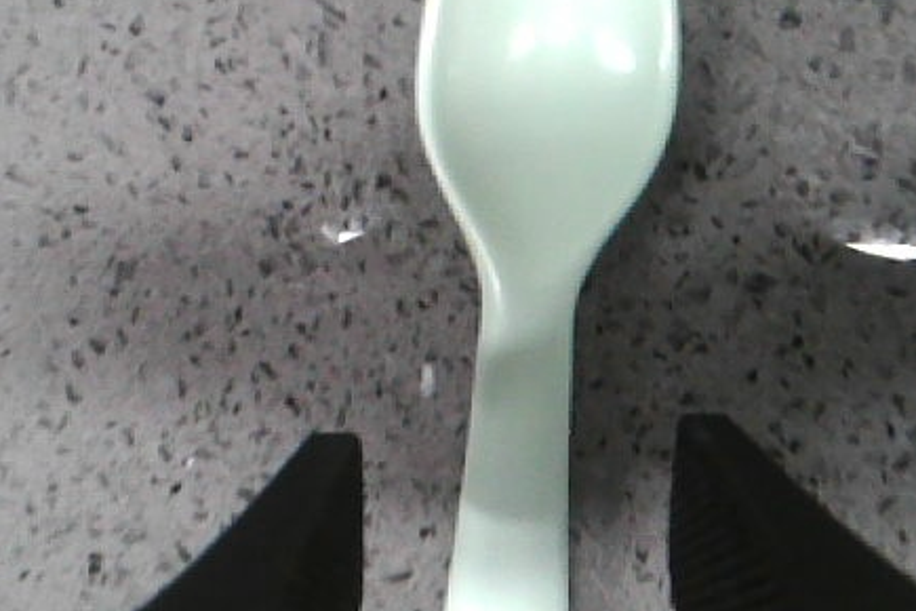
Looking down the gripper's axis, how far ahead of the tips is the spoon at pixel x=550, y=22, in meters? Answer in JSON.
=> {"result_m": 0.035}
